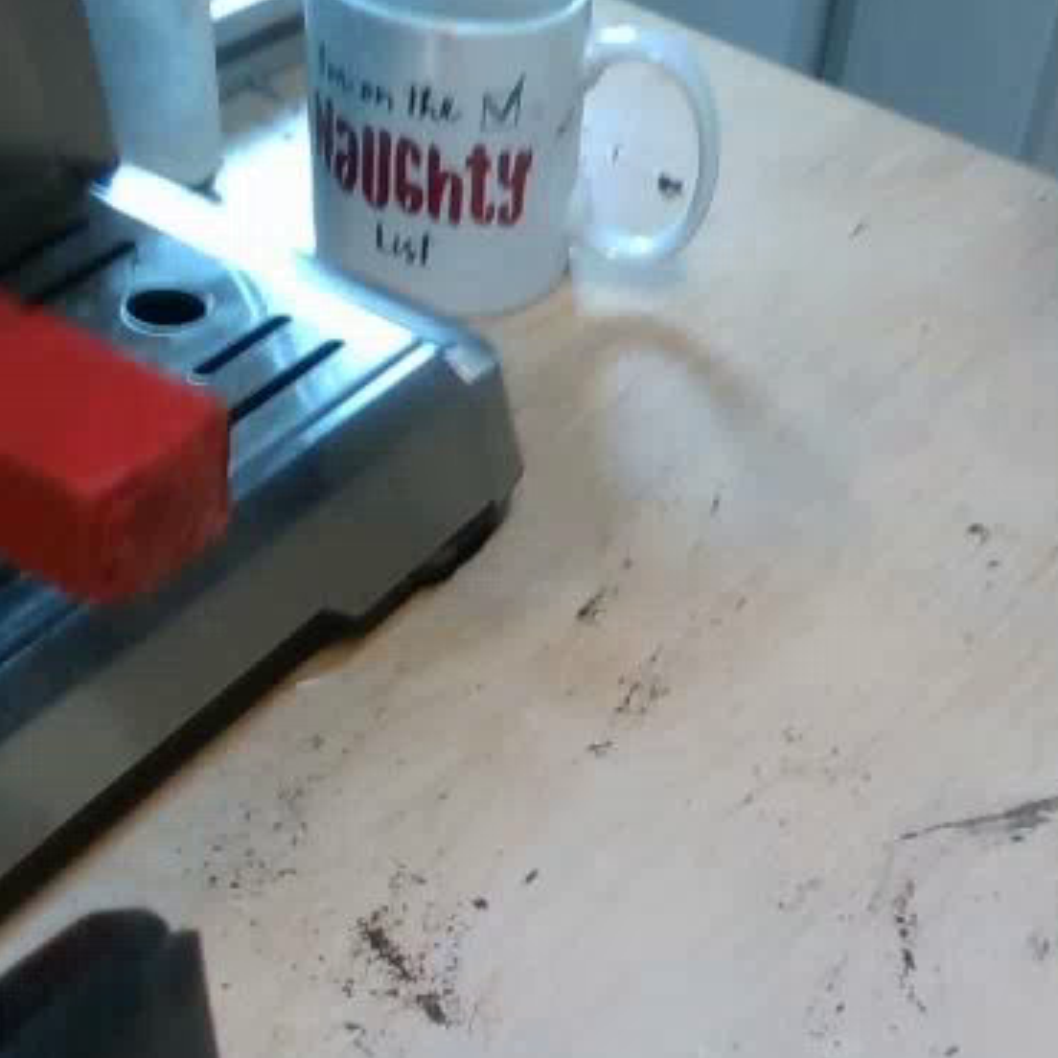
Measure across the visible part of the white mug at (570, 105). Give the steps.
Real size ≈ 11.6 cm
Opposite edges: (312, 116), (712, 99)
Size in pixels = sqrt((712 - 312)^2 + (116 - 99)^2) = 400 px
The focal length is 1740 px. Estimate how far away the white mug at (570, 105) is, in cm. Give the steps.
Depth = focal length * real size / size in pixels = 1740 * 11.6 / 400 = 50.5 cm
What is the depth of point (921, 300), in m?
0.586
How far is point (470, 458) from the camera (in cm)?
43.4
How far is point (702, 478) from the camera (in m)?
0.495
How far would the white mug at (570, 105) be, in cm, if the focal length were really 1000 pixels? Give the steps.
Depth = focal length * real size / size in pixels = 1000 * 11.6 / 400 = 29.0 cm
